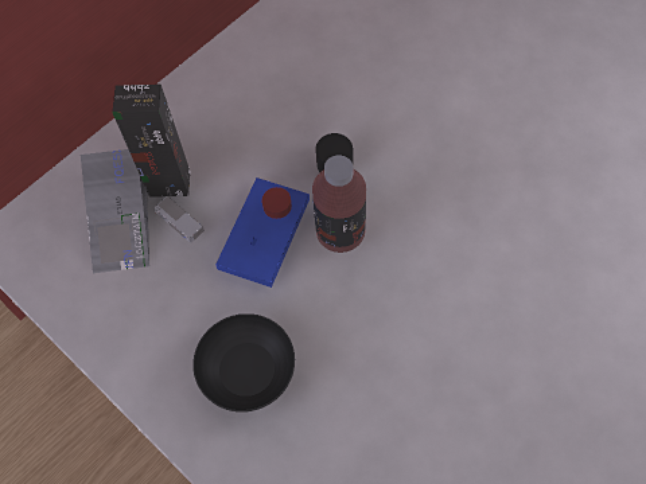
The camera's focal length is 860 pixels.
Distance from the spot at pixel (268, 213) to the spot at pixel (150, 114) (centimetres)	18.9
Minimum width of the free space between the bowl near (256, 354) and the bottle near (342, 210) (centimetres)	11.6
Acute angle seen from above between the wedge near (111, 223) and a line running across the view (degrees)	83
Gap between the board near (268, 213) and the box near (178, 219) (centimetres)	3.4
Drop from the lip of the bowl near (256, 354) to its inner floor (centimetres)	2.8
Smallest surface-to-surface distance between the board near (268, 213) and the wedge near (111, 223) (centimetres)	7.9
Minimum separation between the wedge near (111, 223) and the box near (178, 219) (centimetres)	0.9
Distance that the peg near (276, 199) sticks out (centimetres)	1.6
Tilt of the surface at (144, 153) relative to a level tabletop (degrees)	90
